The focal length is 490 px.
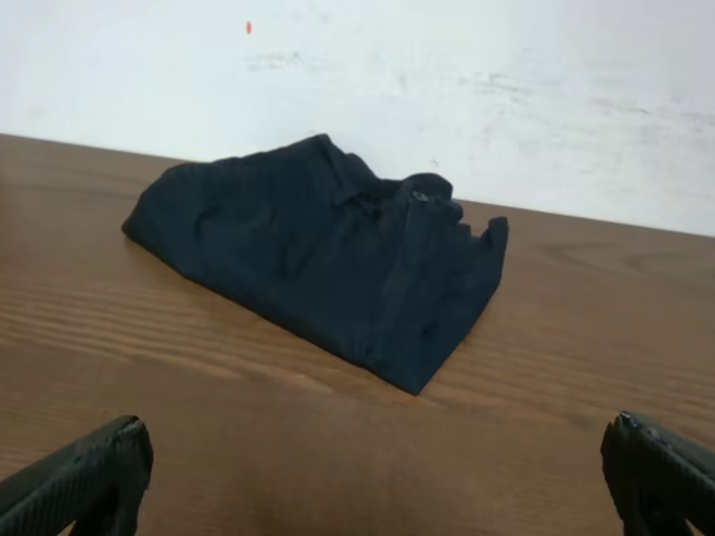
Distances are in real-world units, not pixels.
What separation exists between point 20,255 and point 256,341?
23.5cm

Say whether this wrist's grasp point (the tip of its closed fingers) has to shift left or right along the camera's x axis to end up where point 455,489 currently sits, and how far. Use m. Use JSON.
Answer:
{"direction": "right", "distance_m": 0.052}

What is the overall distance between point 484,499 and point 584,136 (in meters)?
0.45

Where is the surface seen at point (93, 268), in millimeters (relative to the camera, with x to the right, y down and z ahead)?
(-224, 1, 419)

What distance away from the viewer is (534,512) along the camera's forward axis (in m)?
0.26

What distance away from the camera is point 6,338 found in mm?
340

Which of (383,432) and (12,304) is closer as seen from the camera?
(383,432)

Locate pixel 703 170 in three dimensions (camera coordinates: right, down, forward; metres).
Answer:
(0.418, -0.118, 0.559)

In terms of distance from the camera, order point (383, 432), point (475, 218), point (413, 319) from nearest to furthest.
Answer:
1. point (383, 432)
2. point (413, 319)
3. point (475, 218)

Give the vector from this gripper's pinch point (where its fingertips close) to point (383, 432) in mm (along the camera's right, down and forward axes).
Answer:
(13, 69, 207)

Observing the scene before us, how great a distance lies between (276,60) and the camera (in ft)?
1.80

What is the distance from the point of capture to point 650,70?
51.0 centimetres

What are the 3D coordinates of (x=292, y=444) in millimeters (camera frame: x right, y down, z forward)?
(-38, 105, 289)

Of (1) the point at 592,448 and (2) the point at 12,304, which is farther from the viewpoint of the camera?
(2) the point at 12,304

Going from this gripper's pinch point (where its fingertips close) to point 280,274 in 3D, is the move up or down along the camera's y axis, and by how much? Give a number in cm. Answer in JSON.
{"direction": "up", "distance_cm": 2.9}

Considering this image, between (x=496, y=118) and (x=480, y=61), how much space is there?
6.6 centimetres

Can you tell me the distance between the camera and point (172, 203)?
0.43 meters

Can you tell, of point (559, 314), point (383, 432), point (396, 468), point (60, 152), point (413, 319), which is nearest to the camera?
point (396, 468)

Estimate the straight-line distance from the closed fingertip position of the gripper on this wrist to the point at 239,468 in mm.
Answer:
206

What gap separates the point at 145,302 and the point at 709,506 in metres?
0.39

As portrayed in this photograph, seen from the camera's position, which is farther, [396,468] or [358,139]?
[358,139]

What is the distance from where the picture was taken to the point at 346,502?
26.1 centimetres

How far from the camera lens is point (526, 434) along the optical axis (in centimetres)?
31.0

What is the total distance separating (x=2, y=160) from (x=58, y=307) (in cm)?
32.4

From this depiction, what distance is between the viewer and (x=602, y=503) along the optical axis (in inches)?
10.67

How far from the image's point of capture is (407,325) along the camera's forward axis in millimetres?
350

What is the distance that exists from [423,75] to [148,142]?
354 mm
